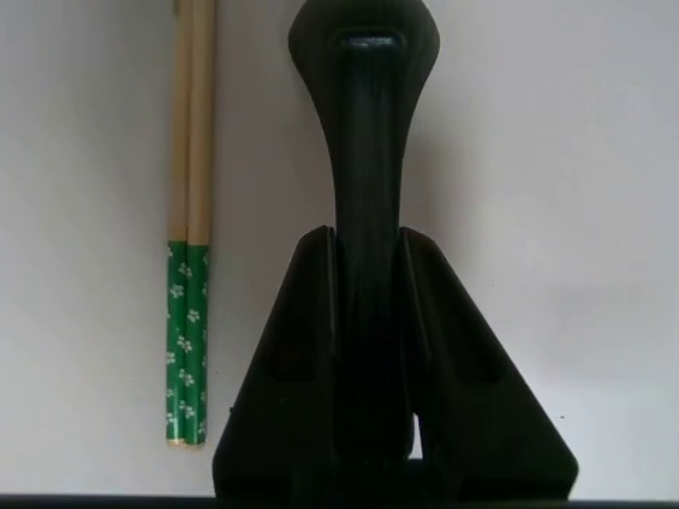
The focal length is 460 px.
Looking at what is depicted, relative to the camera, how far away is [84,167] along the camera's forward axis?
0.503 ft

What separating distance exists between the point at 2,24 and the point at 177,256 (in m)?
0.09

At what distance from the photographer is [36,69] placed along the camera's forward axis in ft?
0.48

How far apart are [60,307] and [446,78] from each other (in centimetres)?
15.8

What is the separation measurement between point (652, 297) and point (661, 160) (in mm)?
51

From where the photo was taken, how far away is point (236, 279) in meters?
0.16

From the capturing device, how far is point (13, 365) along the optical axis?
0.17 m

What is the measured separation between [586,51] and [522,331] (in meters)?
0.10

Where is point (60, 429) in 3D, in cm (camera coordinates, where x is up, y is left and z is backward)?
(-6.6, 10.5, -17.1)

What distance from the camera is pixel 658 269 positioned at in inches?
6.87

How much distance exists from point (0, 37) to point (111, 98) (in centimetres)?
3.9

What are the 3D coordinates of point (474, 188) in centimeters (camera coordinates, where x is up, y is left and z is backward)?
(2.4, -4.9, -16.8)

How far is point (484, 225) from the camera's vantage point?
171 millimetres

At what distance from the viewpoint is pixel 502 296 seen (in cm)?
17.5

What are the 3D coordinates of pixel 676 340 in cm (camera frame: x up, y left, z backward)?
(-3.3, -13.1, -18.1)

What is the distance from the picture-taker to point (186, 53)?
0.484 ft

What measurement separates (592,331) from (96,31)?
20.5 centimetres

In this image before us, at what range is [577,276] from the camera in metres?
0.17
